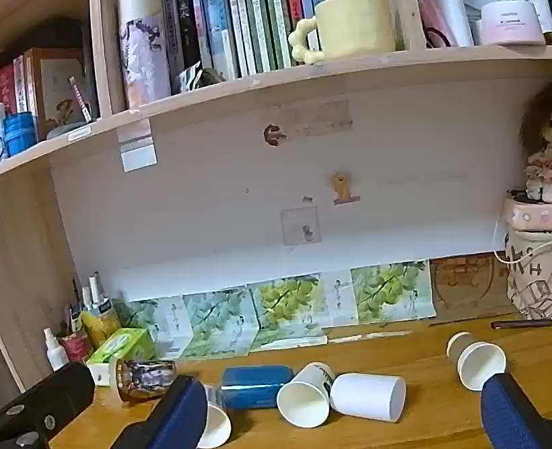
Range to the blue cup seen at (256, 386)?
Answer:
21.9 inches
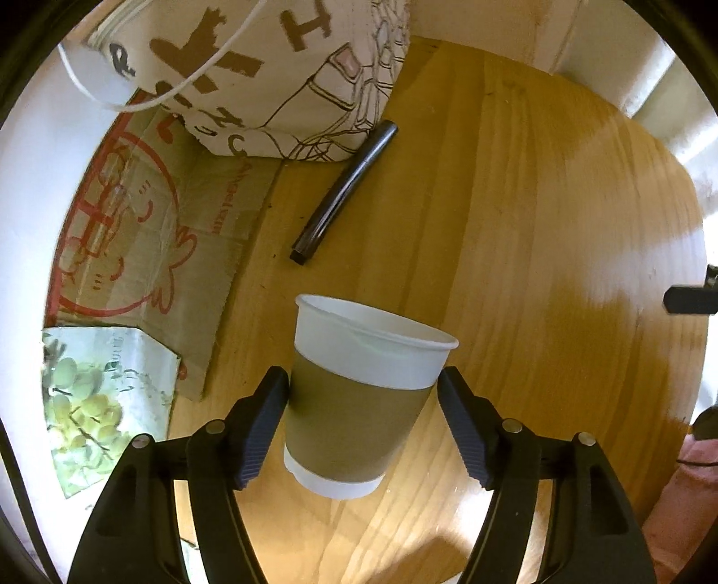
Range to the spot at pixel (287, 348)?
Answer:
6.2 inches
